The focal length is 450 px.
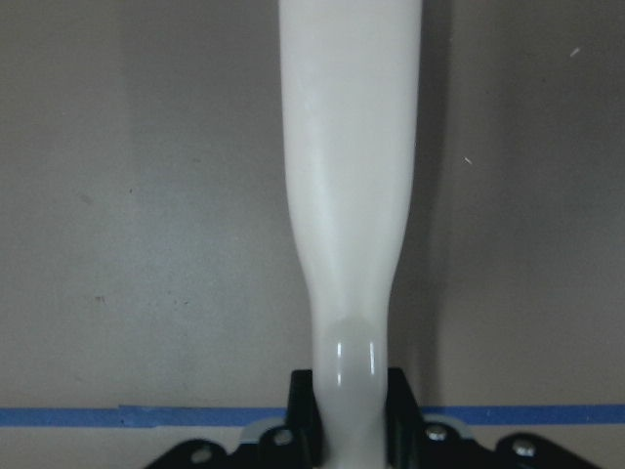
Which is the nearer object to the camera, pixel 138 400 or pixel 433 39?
pixel 433 39

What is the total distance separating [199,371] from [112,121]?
0.117 meters

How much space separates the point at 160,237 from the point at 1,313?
8.3 centimetres

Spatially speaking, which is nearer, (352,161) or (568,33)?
(352,161)

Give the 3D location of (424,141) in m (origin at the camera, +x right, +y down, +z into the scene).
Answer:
(0.045, -0.038, 0.190)

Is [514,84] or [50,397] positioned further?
[50,397]

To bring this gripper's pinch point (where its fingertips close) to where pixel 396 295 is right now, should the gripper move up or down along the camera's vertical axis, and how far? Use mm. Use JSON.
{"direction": "up", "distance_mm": 31}

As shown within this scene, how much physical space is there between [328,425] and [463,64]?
0.483 ft

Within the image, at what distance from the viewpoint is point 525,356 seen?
20.6 cm

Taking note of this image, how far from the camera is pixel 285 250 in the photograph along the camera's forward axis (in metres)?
0.198

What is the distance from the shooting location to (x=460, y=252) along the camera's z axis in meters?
0.198

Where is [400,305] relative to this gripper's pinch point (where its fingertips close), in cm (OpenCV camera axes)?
(2.6, -2.7, 4.3)

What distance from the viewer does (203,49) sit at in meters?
0.184

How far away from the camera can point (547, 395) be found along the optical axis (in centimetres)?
20.9

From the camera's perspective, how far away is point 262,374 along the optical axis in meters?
0.208

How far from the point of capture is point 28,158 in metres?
0.192

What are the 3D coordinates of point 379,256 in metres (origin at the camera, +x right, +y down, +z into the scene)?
(0.019, 0.008, 0.137)

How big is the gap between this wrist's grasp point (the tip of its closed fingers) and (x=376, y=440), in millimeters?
22

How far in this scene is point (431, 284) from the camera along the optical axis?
201 mm

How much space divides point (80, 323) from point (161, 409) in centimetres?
5.5

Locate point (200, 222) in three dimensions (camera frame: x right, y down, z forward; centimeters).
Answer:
(-5.1, -0.4, 19.7)

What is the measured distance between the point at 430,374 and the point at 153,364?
12.7cm

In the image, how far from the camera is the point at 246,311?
0.203 meters

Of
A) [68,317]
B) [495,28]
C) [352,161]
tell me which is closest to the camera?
[352,161]

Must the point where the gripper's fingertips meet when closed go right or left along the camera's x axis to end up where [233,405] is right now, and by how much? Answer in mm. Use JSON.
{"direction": "left", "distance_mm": 50}

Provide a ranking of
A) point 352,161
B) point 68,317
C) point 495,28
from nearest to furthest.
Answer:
point 352,161, point 495,28, point 68,317

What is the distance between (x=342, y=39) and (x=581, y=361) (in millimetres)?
179
